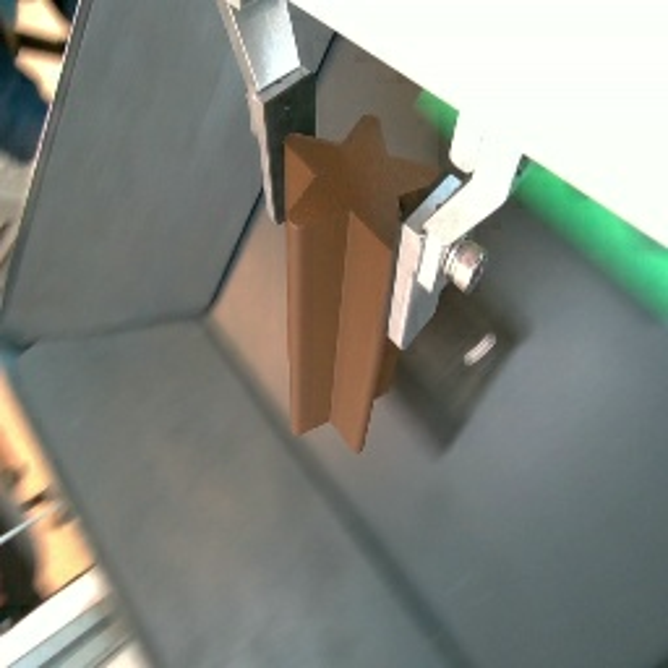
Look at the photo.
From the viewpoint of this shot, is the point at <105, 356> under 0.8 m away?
yes

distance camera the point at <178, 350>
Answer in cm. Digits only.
49.6

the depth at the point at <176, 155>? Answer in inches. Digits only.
17.2

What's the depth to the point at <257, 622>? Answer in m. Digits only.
0.392

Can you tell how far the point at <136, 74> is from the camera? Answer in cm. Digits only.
40.2

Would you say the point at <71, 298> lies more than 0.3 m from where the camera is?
yes

